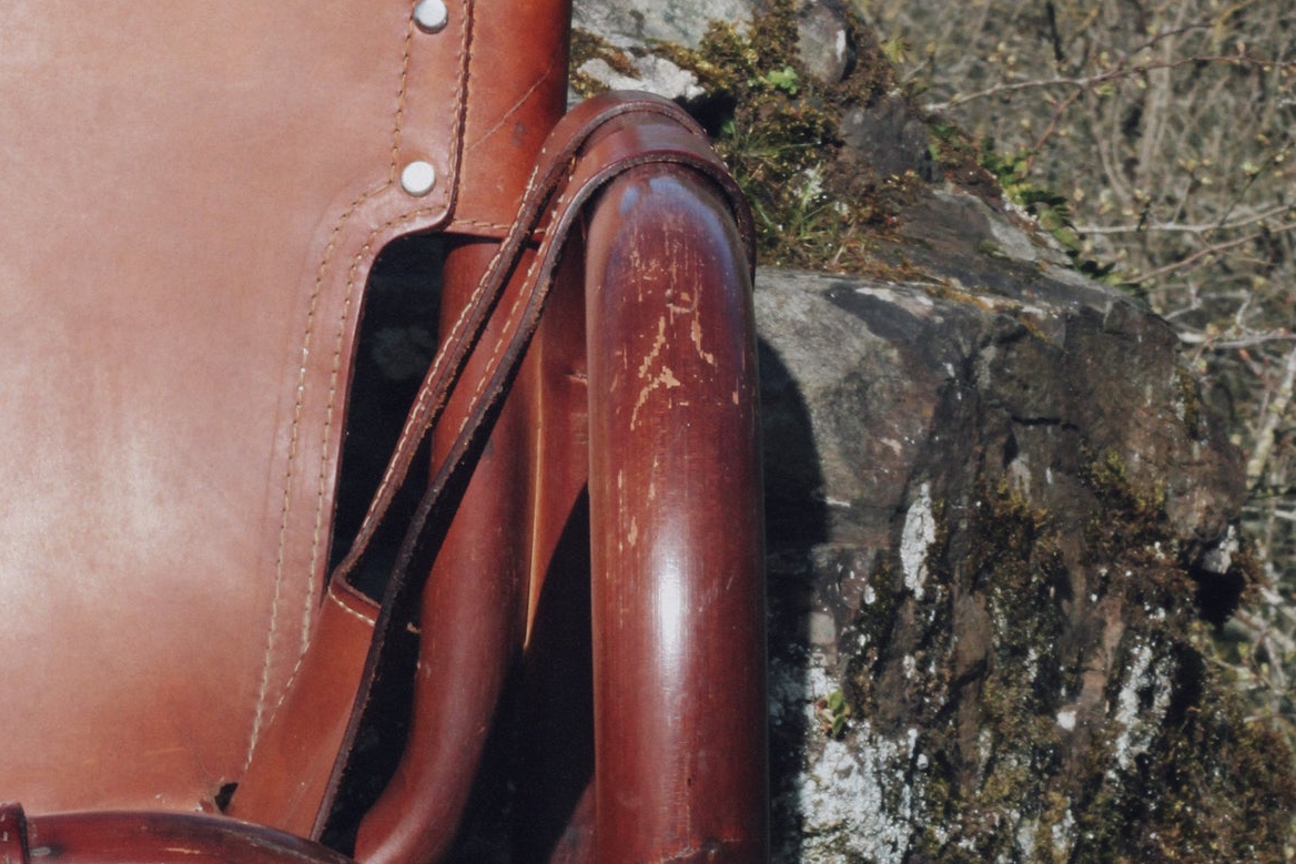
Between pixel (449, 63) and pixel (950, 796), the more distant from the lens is pixel (950, 796).
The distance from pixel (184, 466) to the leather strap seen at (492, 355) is 8.2 centimeters.
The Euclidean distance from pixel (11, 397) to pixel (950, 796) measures 38.0 centimeters.
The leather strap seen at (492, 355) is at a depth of 67.6 centimeters.
